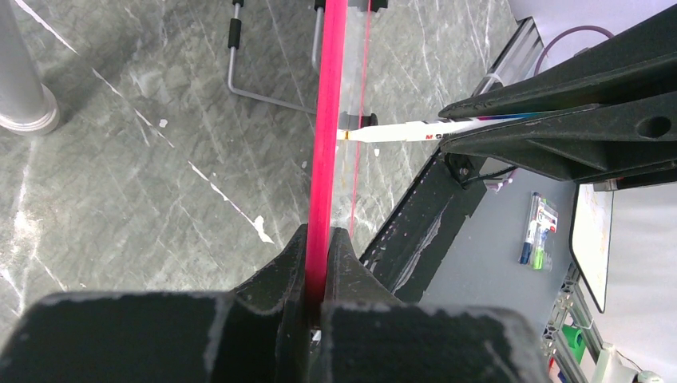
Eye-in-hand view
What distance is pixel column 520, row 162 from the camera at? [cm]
18.1 cm
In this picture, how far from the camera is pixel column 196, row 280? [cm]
31.2 cm
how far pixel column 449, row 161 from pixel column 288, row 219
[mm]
269 mm
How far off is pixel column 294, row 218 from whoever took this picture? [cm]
37.0 cm
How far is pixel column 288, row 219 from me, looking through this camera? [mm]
366 mm
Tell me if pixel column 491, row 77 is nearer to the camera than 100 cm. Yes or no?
yes
